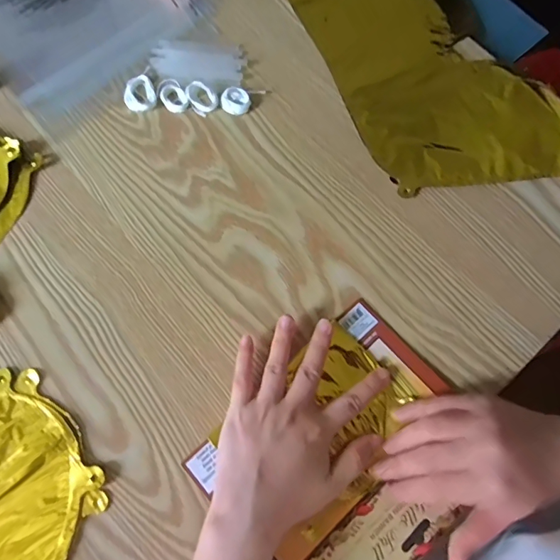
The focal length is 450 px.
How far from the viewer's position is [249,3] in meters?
0.474

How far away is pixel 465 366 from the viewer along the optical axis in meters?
0.374

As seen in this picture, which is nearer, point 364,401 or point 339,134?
point 364,401

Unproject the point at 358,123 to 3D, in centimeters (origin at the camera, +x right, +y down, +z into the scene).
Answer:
(7.6, -15.2, 43.5)

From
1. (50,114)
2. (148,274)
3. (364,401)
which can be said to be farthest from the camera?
(50,114)

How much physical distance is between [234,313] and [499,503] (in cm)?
23.1

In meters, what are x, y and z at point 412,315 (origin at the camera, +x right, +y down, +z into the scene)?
(0.112, 0.030, 0.385)

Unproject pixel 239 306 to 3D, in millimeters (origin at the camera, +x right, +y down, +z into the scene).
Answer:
(-34, 22, 383)

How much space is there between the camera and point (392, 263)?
1.306 feet

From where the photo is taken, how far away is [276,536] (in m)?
0.296

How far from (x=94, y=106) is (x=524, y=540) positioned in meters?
0.497

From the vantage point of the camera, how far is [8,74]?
438 mm

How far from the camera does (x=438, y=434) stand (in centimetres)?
32.2

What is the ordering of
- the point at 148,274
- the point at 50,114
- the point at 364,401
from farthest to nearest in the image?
the point at 50,114 > the point at 148,274 > the point at 364,401

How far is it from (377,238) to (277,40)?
0.773ft

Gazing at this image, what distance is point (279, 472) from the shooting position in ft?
1.014

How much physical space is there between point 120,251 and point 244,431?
7.37 inches

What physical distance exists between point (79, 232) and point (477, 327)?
0.354m

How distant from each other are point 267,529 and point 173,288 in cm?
19.6

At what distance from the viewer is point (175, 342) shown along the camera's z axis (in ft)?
1.225

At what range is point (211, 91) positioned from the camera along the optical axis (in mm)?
432

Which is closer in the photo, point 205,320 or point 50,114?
point 205,320

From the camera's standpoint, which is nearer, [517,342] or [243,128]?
[517,342]
